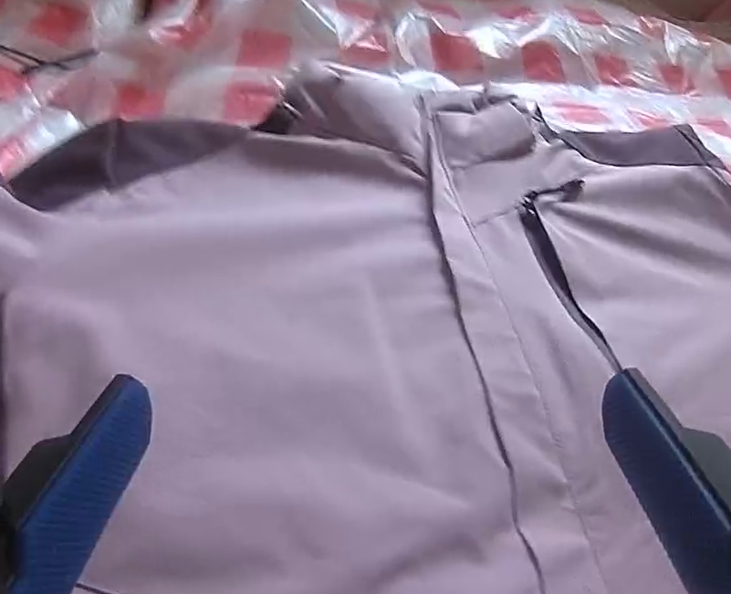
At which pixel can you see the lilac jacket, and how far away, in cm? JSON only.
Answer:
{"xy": [339, 307], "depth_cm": 27.5}

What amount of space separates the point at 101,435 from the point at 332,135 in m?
0.344

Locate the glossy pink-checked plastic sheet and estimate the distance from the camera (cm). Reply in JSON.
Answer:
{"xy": [466, 43], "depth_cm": 59.5}

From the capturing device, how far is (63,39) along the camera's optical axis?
483 millimetres

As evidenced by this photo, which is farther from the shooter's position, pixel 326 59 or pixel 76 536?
pixel 326 59

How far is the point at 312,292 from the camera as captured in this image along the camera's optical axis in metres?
0.286

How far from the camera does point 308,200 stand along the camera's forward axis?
354 mm

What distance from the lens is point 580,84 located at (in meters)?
0.606

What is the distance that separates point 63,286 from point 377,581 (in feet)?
0.640

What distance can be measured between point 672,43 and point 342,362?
0.737 metres

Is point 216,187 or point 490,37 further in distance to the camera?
point 490,37

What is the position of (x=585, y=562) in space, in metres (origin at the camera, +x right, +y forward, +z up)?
(0.080, 0.181, -0.101)

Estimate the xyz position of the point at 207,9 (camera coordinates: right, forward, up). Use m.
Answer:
(-0.173, 0.533, 0.305)

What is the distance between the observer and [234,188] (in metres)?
0.356

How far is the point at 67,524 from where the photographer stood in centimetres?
7.6

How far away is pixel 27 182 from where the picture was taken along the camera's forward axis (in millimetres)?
308

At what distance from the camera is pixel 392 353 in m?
0.247

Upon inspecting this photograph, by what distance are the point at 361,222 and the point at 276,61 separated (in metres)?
0.280

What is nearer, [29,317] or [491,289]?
[29,317]
